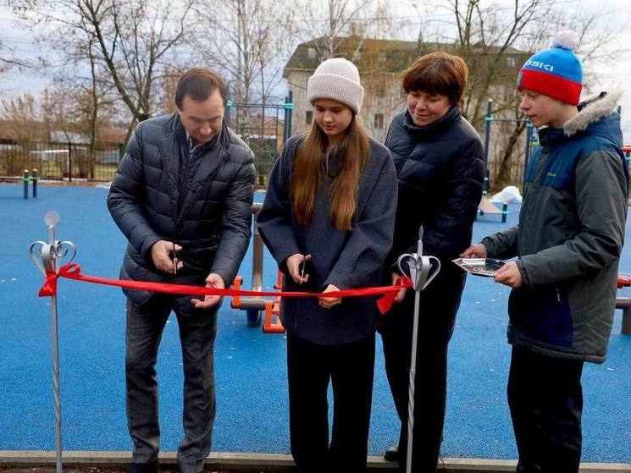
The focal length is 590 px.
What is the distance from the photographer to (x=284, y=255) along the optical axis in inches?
96.4

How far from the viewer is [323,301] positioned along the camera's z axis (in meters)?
2.36

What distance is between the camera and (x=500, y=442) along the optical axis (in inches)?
137

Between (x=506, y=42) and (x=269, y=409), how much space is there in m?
27.9

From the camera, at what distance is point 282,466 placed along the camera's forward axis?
3.06m

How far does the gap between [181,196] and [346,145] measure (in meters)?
0.77

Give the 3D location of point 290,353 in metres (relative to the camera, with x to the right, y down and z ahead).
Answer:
(-0.11, 0.52, 2.66)

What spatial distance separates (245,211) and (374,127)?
1262 inches

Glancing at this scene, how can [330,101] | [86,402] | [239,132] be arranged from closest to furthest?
[330,101]
[86,402]
[239,132]

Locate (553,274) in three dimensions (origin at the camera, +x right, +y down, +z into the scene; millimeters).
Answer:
(883, 141, 2203)

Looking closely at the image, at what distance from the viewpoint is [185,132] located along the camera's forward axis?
265 centimetres

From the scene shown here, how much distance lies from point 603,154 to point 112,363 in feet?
12.1

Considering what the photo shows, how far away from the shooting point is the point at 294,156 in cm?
253

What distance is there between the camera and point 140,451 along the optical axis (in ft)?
9.07

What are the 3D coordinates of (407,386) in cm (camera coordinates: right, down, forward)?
(44, 72, 285)

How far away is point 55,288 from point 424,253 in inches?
60.9

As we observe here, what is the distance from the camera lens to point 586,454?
3.37 m

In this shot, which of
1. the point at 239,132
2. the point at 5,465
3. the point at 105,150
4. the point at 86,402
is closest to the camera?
the point at 5,465

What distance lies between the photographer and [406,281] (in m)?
2.52

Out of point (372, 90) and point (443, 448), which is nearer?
point (443, 448)

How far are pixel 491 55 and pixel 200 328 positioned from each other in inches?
1132

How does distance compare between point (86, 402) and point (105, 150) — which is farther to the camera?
point (105, 150)

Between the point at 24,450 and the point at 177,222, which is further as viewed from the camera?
the point at 24,450
